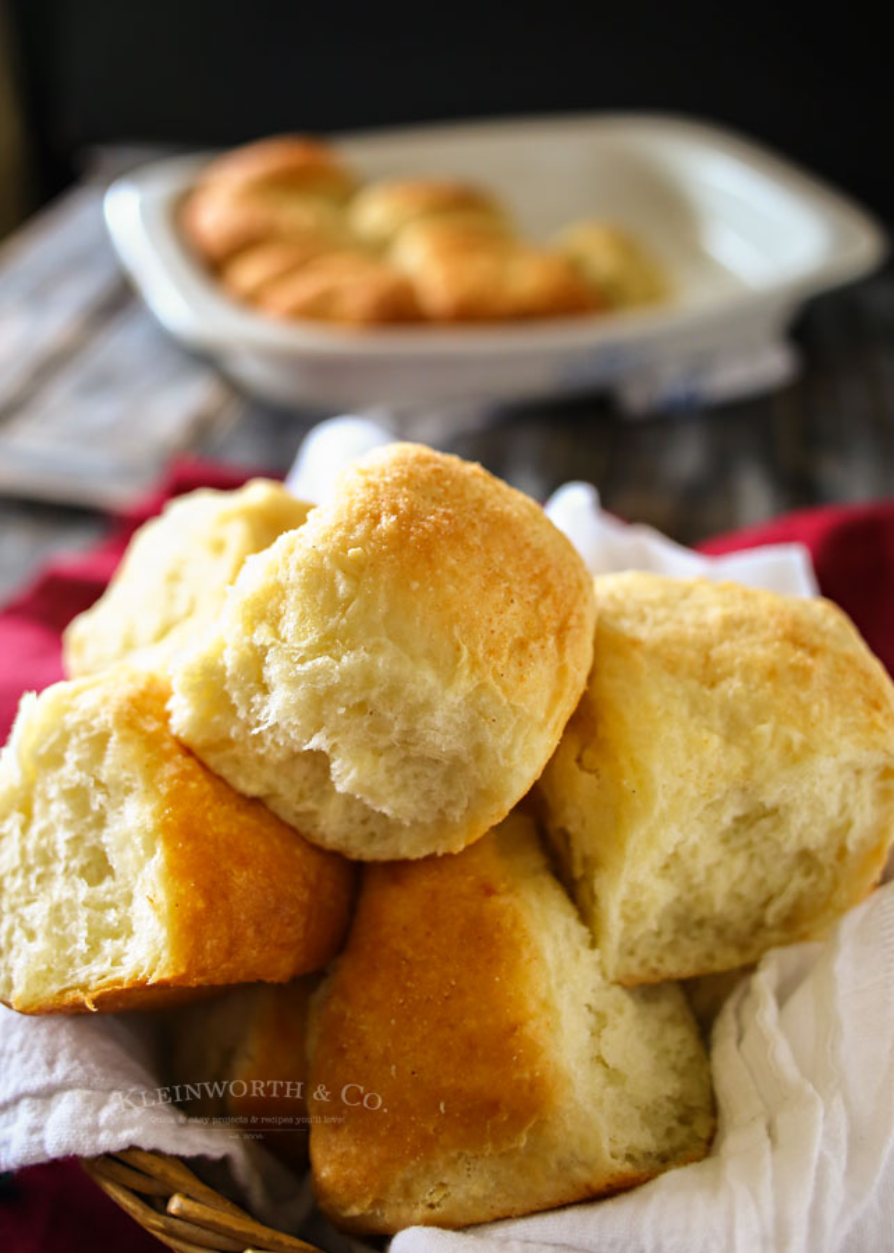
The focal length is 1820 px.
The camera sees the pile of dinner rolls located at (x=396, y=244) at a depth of 78 cm.
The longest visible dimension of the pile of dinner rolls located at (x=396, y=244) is 21 cm.
